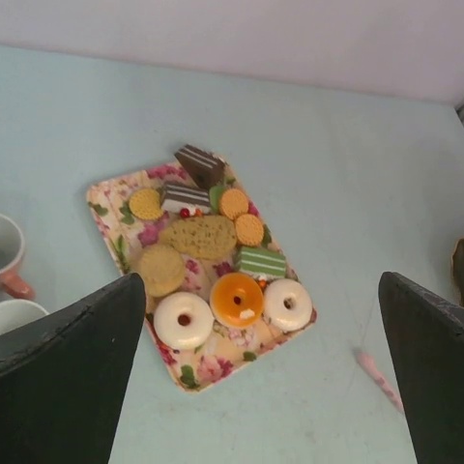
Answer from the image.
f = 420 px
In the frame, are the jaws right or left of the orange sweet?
Right.

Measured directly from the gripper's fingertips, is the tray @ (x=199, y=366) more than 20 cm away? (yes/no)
Yes.

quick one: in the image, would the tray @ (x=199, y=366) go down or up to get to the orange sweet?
Up.

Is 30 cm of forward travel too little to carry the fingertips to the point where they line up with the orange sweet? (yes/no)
No.

